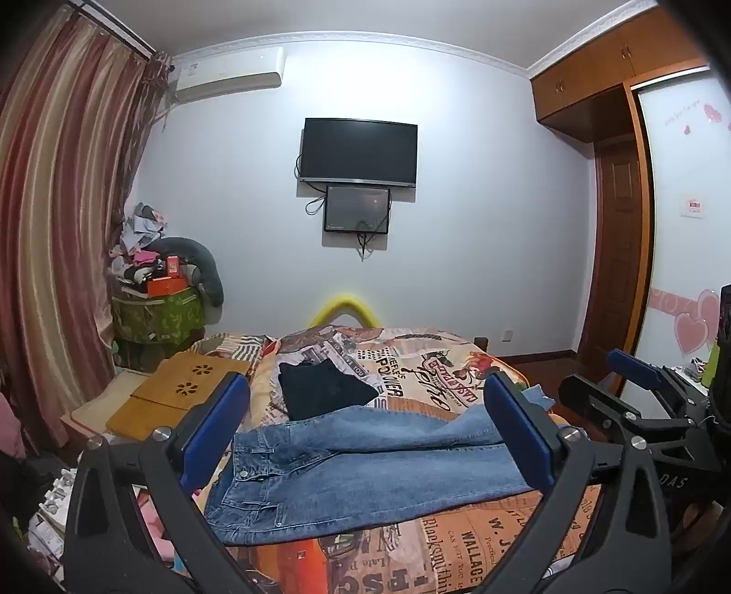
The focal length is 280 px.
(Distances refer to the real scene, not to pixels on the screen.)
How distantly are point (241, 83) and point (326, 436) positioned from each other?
217.7 cm

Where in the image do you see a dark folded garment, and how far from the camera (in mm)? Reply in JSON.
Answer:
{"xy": [324, 388], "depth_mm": 792}

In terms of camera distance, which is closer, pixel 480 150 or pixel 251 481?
pixel 251 481

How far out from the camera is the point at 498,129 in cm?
171.4

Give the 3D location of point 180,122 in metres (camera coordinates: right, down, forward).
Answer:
(-1.434, -1.323, 1.483)

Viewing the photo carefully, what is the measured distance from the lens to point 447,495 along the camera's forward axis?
0.308 meters

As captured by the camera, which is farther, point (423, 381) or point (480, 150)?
point (480, 150)

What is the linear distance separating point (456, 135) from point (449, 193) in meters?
0.462

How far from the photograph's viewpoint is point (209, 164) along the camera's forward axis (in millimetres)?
1592

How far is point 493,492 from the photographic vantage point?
0.309 metres

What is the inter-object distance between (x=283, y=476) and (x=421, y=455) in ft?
0.844

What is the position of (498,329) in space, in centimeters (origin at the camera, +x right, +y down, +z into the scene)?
(104.4, 27.8, 205.7)

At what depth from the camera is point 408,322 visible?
1.967m

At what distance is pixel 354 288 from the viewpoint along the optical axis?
1877mm

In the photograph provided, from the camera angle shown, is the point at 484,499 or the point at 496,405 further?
the point at 484,499

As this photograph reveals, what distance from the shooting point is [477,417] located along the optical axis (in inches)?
21.45

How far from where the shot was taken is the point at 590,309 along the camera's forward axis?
1.955 meters

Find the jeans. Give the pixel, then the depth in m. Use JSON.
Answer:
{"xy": [365, 470], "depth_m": 0.387}

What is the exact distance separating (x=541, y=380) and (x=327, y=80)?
107.71 inches
